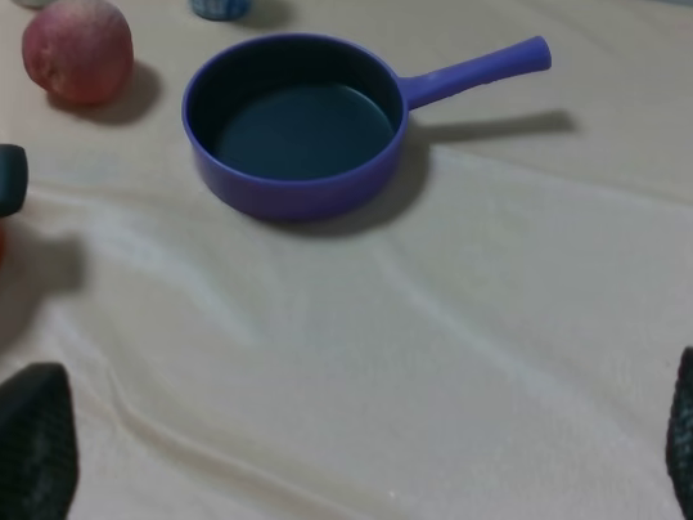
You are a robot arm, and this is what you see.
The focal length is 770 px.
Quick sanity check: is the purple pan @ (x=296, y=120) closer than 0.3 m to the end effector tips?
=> No
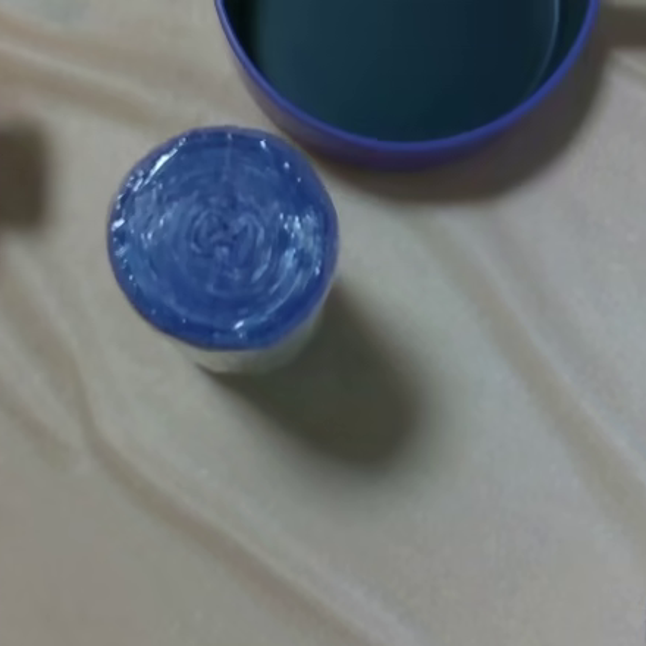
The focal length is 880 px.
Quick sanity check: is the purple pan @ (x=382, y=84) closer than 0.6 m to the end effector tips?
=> Yes
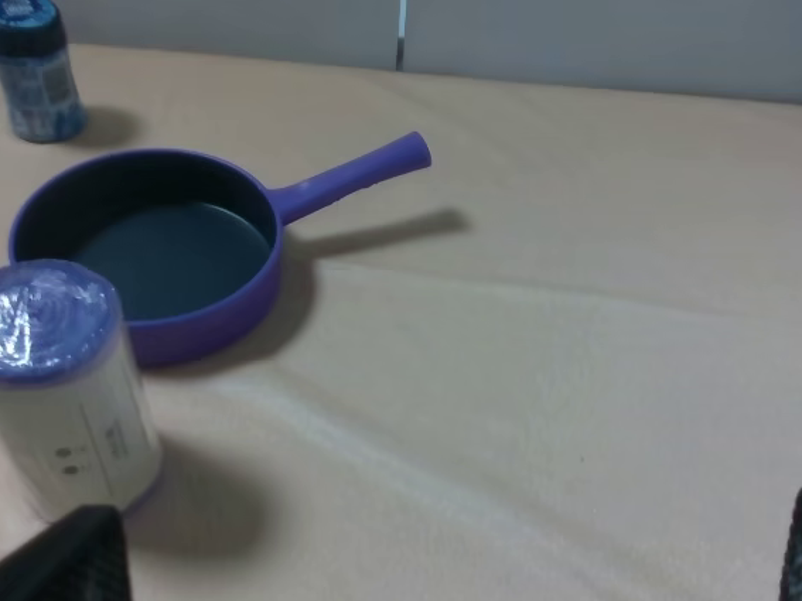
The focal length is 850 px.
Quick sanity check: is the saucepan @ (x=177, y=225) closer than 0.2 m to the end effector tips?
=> No
